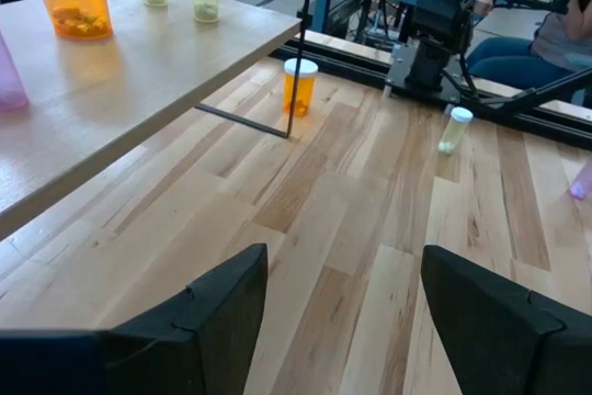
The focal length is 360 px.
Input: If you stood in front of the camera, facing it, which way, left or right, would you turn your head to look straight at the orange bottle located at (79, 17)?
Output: Right.
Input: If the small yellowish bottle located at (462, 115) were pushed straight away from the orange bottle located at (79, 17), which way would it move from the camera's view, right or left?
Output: Right.
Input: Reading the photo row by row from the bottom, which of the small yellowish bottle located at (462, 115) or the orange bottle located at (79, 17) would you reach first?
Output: The small yellowish bottle.
